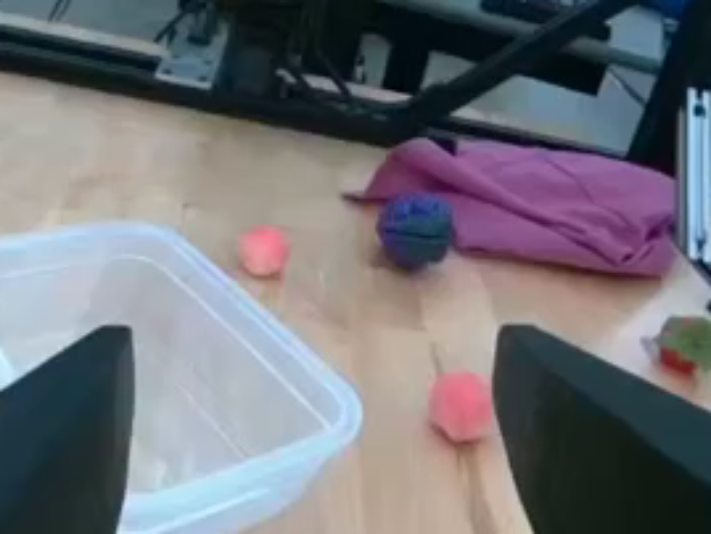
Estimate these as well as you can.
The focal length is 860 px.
In camera coordinates, the spot at pixel (x=368, y=411) has a depth of 42.1 centimetres.
As the crow flies, the spot at pixel (x=170, y=165) to the spot at pixel (x=368, y=411) is 27.7 centimetres.
The scene depth at the spot at pixel (x=474, y=199) is 62.3 centimetres.
Of the spot at pixel (x=400, y=202) and the spot at pixel (x=223, y=302), nearest the camera position is the spot at pixel (x=223, y=302).
The distance between the lens and the spot at pixel (x=170, y=165) is 61.2 centimetres.
Given the spot at pixel (x=43, y=241) and the spot at pixel (x=270, y=212), the farther one from the lens is the spot at pixel (x=270, y=212).
The 3D distance between the spot at pixel (x=400, y=202) and the spot at pixel (x=223, y=302) comes to 20.8 centimetres.
